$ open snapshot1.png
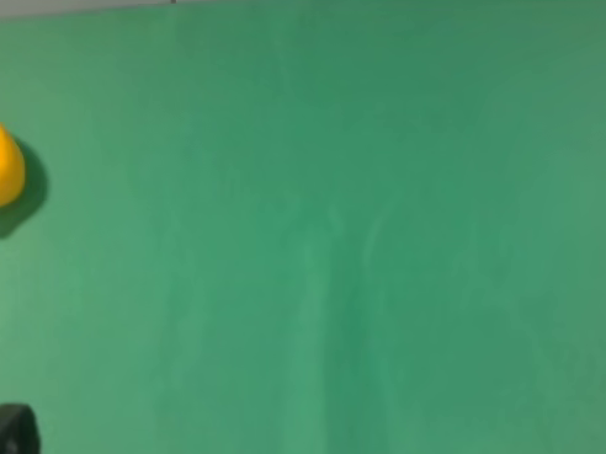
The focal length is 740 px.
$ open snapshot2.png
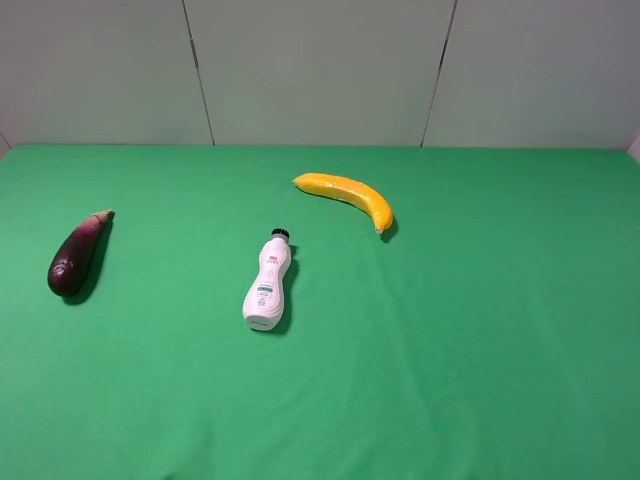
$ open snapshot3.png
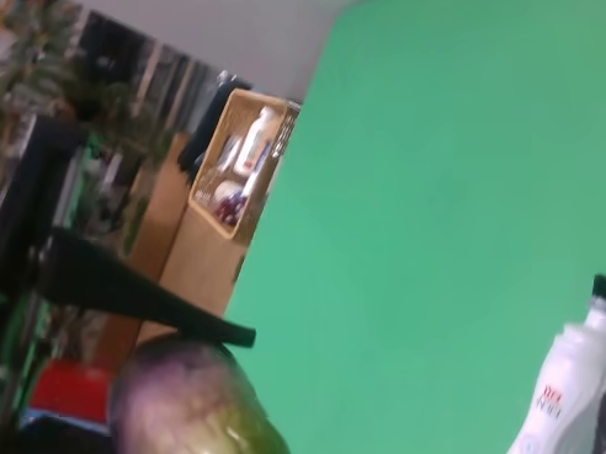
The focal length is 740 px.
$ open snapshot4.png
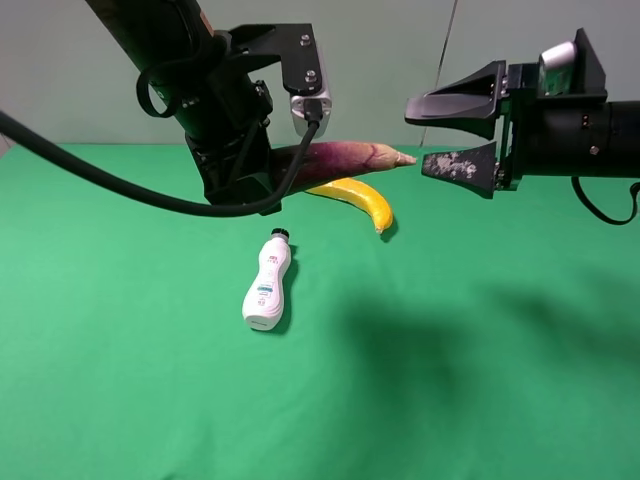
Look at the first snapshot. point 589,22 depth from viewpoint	60.6 centimeters.
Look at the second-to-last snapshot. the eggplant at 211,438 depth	15.1 centimeters.
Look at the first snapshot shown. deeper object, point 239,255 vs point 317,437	Point 239,255.
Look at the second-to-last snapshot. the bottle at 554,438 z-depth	32.2 centimeters.
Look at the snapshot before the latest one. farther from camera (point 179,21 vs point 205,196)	Point 205,196.
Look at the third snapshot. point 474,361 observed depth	43.7 centimeters.
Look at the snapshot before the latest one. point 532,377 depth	39.5 centimeters.
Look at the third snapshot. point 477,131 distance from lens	52.3 centimeters.
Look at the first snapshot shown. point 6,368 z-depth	40.8 centimeters.
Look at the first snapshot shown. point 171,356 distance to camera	41.1 centimeters.
